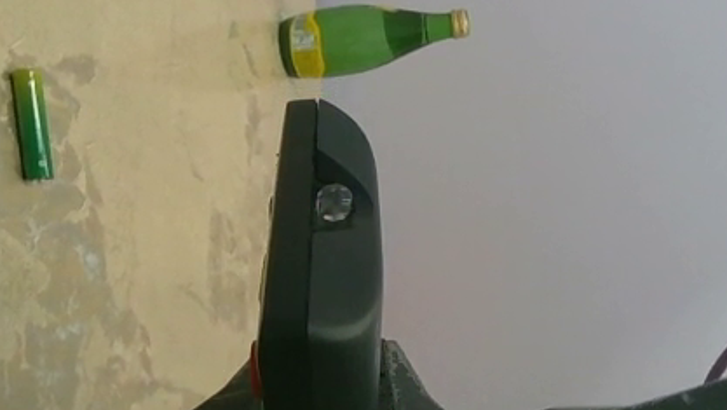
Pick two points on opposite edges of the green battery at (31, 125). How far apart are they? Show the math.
Actual span ≈ 4.3 cm
Endpoints: (25, 68), (38, 179)
Span in pixels = √((38 − 25)² + (179 − 68)²) = 112 px
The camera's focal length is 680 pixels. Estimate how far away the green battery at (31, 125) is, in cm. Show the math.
Depth = focal length × actual span ÷ span in pixels = 680 × 4.3 ÷ 112 = 26.1 cm
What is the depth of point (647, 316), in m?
0.805
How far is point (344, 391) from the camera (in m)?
0.075
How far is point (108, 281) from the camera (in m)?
0.317
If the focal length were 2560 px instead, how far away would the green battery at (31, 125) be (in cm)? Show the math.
Depth = focal length × actual span ÷ span in pixels = 2560 × 4.3 ÷ 112 = 98.3 cm
